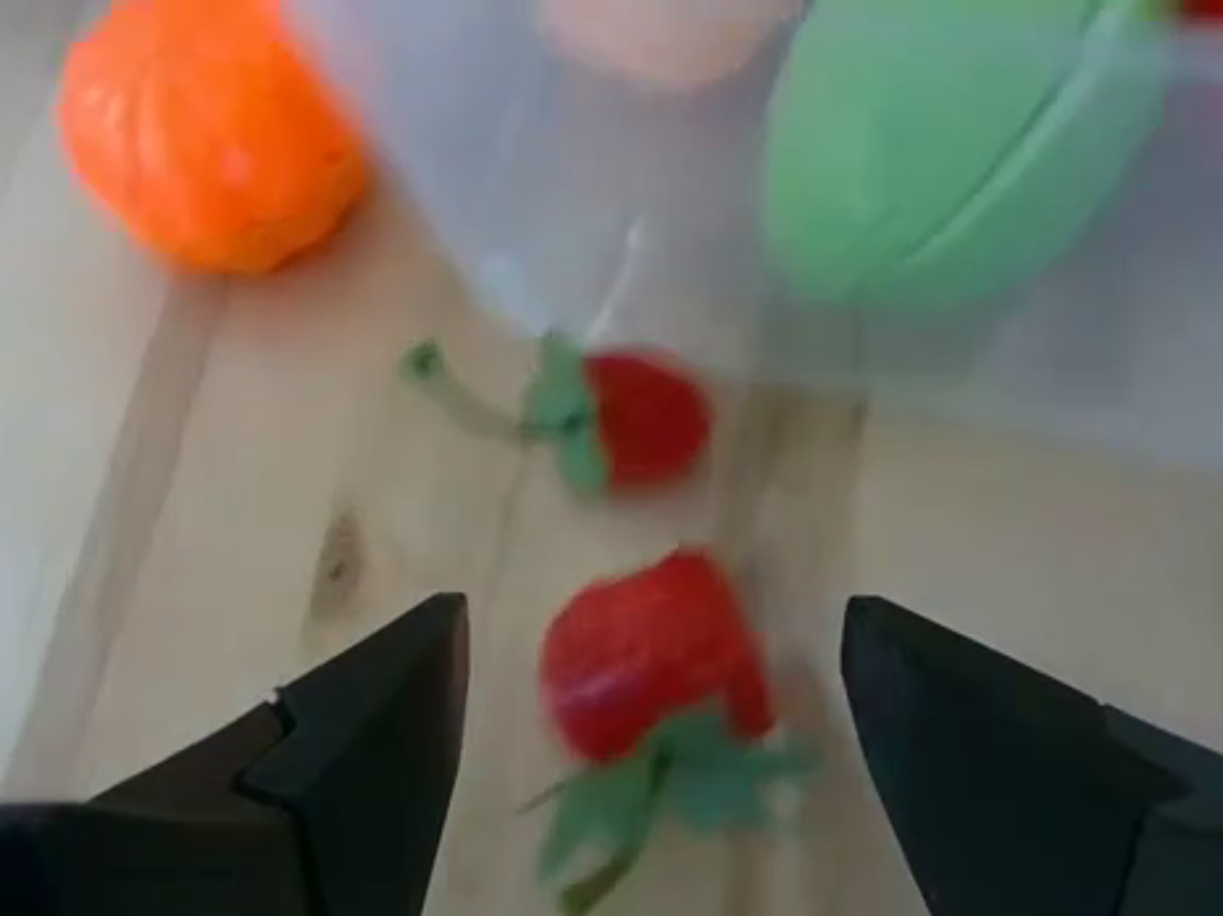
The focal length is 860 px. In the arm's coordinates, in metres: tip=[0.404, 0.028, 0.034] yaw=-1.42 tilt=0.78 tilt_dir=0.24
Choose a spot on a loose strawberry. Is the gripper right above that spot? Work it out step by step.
Loose strawberry: at (648, 656)
Spot straight below the gripper: (659, 635)
Gap right in the picture ≈ -0.001 m
Gap up in the picture ≈ -0.003 m
Picture right, in the arm's axes = (cos(yaw), sin(yaw)) = (cos(-1.42), sin(-1.42)) = (0.150, -0.989)
Picture up, in the arm's axes = (-sin(yaw), cos(yaw)) = (0.989, 0.150)
Move = gap right * picture right + gap up * picture up = -0.001 * (0.150, -0.989) + (-0.003) * (0.989, 0.150) = (-0.003, 0.001) m
Goal = tip + move = (0.404, 0.028) + (-0.003, 0.001) = (0.401, 0.029) m
Distance to move = sqrt((-0.003)^2 + 0.001^2) = 0.003 m
Lined up (within 0.02 m)? 0.003 < 0.02, so yes
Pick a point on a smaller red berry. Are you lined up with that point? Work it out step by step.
Smaller red berry: at (637, 417)
Spot straight below the gripper: (659, 635)
Gap right in the picture ≈ -0.003 m
Gap up in the picture ≈ 0.037 m
Picture right, in the arm's axes = (cos(yaw), sin(yaw)) = (cos(-1.42), sin(-1.42)) = (0.150, -0.989)
Picture up, in the arm's axes = (-sin(yaw), cos(yaw)) = (0.989, 0.150)
Move = gap right * picture right + gap up * picture up = -0.003 * (0.150, -0.989) + 0.037 * (0.989, 0.150) = (0.036, 0.009) m
Goal = tip + move = (0.404, 0.028) + (0.036, 0.009) = (0.440, 0.037) m
Distance to move = sqrt(0.036^2 + 0.009^2) = 0.037 m
Lined up (within 0.02 m)? 0.037 >= 0.02, so no
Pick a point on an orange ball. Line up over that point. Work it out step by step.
Orange ball: at (211, 132)
Spot straight below the gripper: (659, 635)
Gap right in the picture ≈ -0.069 m
Gap up in the picture ≈ 0.080 m
Picture right, in the arm's axes = (cos(yaw), sin(yaw)) = (cos(-1.42), sin(-1.42)) = (0.150, -0.989)
Picture up, in the arm's axes = (-sin(yaw), cos(yaw)) = (0.989, 0.150)
Move = gap right * picture right + gap up * picture up = -0.069 * (0.150, -0.989) + 0.080 * (0.989, 0.150) = (0.069, 0.080) m
Goal = tip + move = (0.404, 0.028) + (0.069, 0.080) = (0.473, 0.108) m
Distance to move = sqrt(0.069^2 + 0.080^2) = 0.106 m
Lined up already (within 0.02 m)? 0.106 >= 0.02, so no
